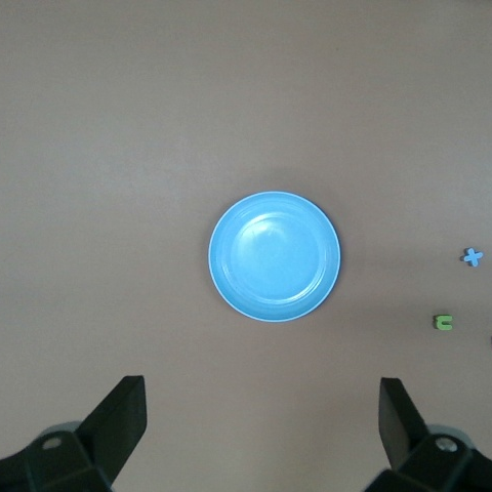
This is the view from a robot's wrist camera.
Query: Tell me if the blue plate would slide into a 300 mm opening without touching the sides. (Y/N)
Result: Y.
Query: Give me the depth of the blue plate. Measure in mm.
Result: Roughly 622 mm.
